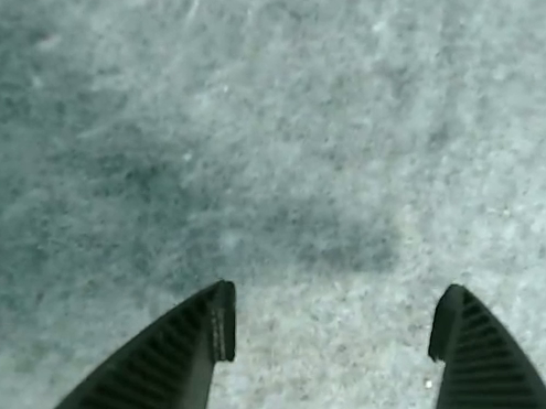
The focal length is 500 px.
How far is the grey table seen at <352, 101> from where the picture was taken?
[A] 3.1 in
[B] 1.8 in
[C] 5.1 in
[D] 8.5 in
C
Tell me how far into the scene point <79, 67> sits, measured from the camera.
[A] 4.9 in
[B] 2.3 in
A
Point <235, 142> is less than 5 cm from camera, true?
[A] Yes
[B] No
B
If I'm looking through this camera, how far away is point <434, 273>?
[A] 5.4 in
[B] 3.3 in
A
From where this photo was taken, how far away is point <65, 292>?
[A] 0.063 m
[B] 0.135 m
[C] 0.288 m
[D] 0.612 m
B
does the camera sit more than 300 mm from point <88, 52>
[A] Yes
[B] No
B
